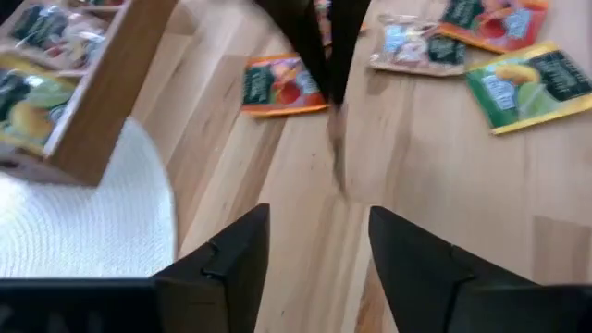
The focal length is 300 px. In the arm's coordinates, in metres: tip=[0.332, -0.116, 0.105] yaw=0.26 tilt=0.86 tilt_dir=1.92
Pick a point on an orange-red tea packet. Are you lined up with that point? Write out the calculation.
Orange-red tea packet: pixel (280, 92)
Spot straight below the gripper: (330, 270)
Gap right in the image ≈ -0.034 m
Gap up in the image ≈ 0.145 m
Image right, in the arm's axes = (cos(yaw), sin(yaw)) = (cos(0.26), sin(0.26)) = (0.966, 0.257)
Image up, in the arm's axes = (-sin(yaw), cos(yaw)) = (-0.257, 0.966)
Move = gap right · image right + gap up · image up = -0.034 · (0.966, 0.257) + 0.145 · (-0.257, 0.966) = (-0.070, 0.131) m
Goal = tip + move = (0.332, -0.116) + (-0.070, 0.131) = (0.262, 0.015) m
Distance to move = √((-0.070)² + 0.131²) = 0.149 m
Lined up (within 0.02 m)? 0.149 ≥ 0.02, so no
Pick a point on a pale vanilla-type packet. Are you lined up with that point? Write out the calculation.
Pale vanilla-type packet: pixel (416, 51)
Spot straight below the gripper: (330, 270)
Gap right in the image ≈ 0.083 m
Gap up in the image ≈ 0.171 m
Image right, in the arm's axes = (cos(yaw), sin(yaw)) = (cos(0.26), sin(0.26)) = (0.966, 0.257)
Image up, in the arm's axes = (-sin(yaw), cos(yaw)) = (-0.257, 0.966)
Move = gap right · image right + gap up · image up = 0.083 · (0.966, 0.257) + 0.171 · (-0.257, 0.966) = (0.036, 0.187) m
Goal = tip + move = (0.332, -0.116) + (0.036, 0.187) = (0.368, 0.071) m
Distance to move = √(0.036² + 0.187²) = 0.190 m
Lined up (within 0.02 m)? 0.190 ≥ 0.02, so no
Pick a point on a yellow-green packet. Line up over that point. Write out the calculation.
Yellow-green packet: pixel (531, 86)
Spot straight below the gripper: (330, 270)
Gap right in the image ≈ 0.157 m
Gap up in the image ≈ 0.124 m
Image right, in the arm's axes = (cos(yaw), sin(yaw)) = (cos(0.26), sin(0.26)) = (0.966, 0.257)
Image up, in the arm's axes = (-sin(yaw), cos(yaw)) = (-0.257, 0.966)
Move = gap right · image right + gap up · image up = 0.157 · (0.966, 0.257) + 0.124 · (-0.257, 0.966) = (0.120, 0.160) m
Goal = tip + move = (0.332, -0.116) + (0.120, 0.160) = (0.452, 0.044) m
Distance to move = √(0.120² + 0.160²) = 0.200 m
Lined up to begin with (within 0.02 m)? 0.200 ≥ 0.02, so no
